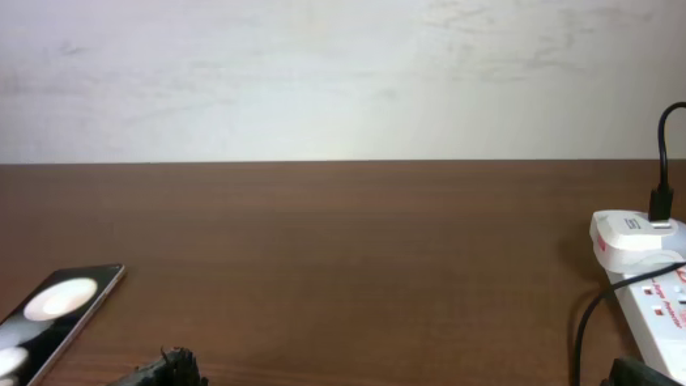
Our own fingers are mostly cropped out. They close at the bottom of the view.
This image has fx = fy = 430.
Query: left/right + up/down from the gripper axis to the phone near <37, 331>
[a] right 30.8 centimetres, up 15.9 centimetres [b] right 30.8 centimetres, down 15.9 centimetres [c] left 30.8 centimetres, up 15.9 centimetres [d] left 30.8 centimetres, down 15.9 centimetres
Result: [d] left 30.8 centimetres, down 15.9 centimetres
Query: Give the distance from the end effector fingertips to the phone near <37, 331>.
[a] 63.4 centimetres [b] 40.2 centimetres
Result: [b] 40.2 centimetres
